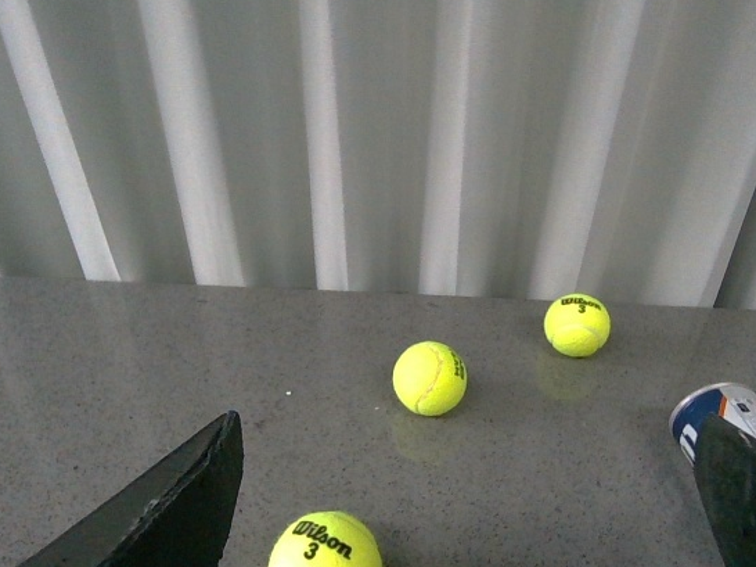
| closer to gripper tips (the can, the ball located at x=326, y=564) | The ball |
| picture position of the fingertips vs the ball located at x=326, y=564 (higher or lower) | Higher |
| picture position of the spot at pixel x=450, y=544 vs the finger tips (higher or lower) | Lower |
